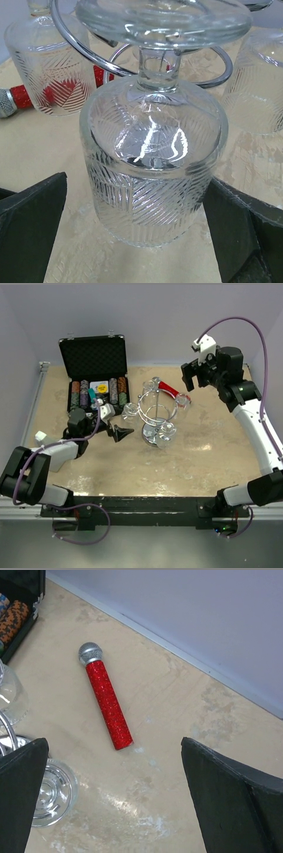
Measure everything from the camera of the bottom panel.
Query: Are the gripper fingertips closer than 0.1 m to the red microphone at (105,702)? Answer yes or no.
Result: No.
